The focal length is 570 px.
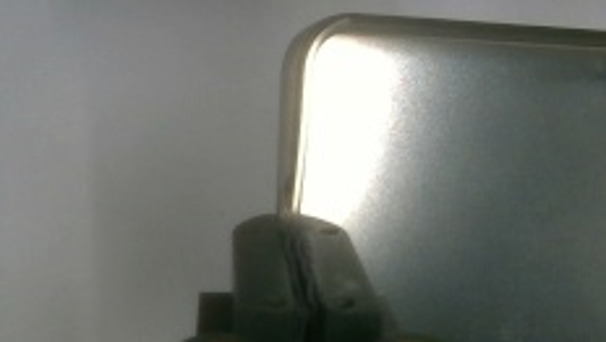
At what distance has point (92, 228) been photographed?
0.616 feet

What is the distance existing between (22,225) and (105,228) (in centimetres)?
2.8

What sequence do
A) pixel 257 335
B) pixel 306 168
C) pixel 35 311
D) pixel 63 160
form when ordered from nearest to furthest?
pixel 257 335
pixel 306 168
pixel 35 311
pixel 63 160

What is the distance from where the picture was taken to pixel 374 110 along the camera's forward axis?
0.375ft

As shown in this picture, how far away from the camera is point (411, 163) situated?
0.390ft

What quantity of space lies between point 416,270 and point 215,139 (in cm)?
11.3

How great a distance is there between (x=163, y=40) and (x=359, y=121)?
13.6cm

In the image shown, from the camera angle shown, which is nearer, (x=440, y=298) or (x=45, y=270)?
(x=440, y=298)

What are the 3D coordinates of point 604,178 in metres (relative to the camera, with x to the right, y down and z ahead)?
(0.066, 0.002, 0.134)

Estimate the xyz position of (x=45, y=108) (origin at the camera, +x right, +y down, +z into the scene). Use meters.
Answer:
(-0.094, -0.023, 0.200)

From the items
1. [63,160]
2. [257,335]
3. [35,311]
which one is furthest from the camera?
[63,160]

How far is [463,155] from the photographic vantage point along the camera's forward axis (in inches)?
4.80

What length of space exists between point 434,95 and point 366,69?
0.015 metres

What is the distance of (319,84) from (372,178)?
0.022m

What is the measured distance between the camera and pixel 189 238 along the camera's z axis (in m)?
0.197

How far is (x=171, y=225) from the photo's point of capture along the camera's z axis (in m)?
0.196

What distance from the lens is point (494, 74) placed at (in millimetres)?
121

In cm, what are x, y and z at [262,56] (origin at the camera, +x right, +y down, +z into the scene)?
(-1.7, -4.6, 23.6)

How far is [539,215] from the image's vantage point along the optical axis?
5.11 inches

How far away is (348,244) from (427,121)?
0.036m

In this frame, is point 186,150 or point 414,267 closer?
point 414,267

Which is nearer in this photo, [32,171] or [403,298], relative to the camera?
[403,298]

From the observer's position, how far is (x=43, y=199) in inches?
7.35
